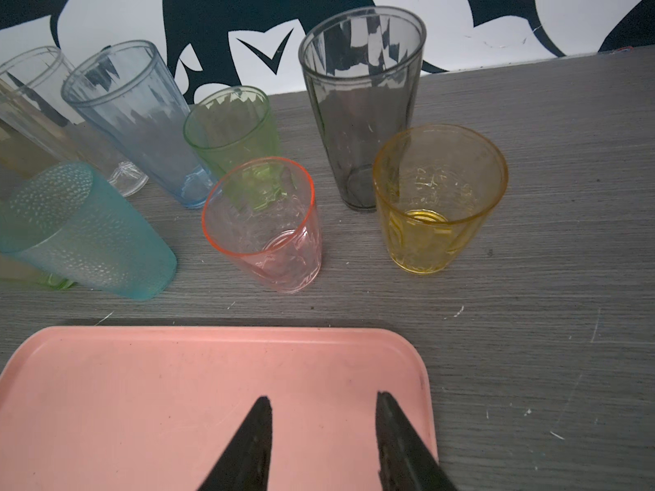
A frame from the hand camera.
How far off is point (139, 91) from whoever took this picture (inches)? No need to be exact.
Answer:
9
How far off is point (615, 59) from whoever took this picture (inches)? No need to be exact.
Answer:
13
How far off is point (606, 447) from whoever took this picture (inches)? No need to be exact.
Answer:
7
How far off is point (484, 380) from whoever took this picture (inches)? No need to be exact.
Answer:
8
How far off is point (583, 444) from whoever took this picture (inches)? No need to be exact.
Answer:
7
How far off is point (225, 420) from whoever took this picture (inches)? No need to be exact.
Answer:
8
